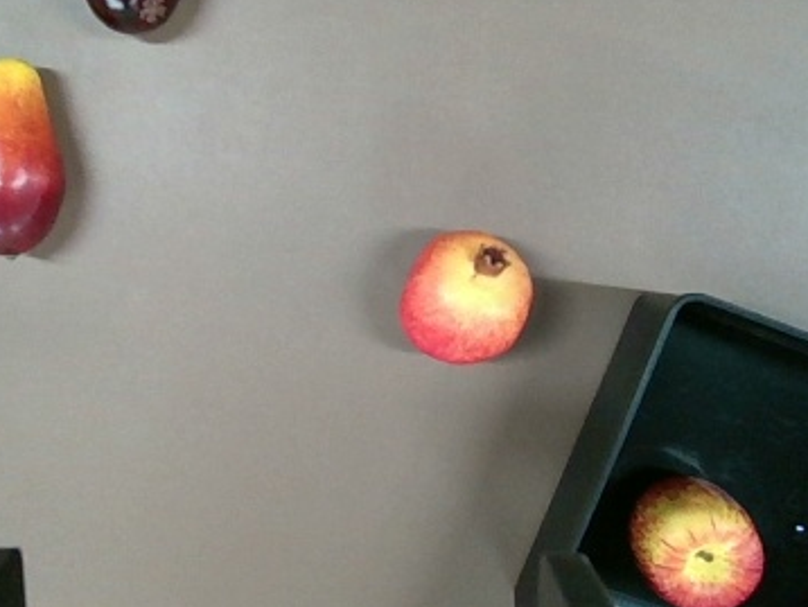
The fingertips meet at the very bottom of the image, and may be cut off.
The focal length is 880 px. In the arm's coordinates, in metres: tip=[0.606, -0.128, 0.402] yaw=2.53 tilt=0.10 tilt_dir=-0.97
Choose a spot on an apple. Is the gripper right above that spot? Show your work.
Apple: pixel (468, 289)
Where the gripper would land: (378, 327)
Gap right in the picture ~ 0.055 m
Gap up in the picture ~ 0.030 m
Picture right, in the arm's axes = (cos(yaw), sin(yaw)) = (cos(2.53), sin(2.53)) = (-0.819, 0.574)
Picture up, in the arm's axes = (-sin(yaw), cos(yaw)) = (-0.574, -0.819)
Move = gap right * picture right + gap up * picture up = 0.055 * (-0.819, 0.574) + 0.030 * (-0.574, -0.819) = (-0.062, 0.007) m
Target = tip + move = (0.606, -0.128) + (-0.062, 0.007) = (0.544, -0.121) m
Length of the move = sqrt((-0.062)**2 + 0.007**2) = 0.062 m
Lined up (within 0.02 m)? 0.062 >= 0.02, so no
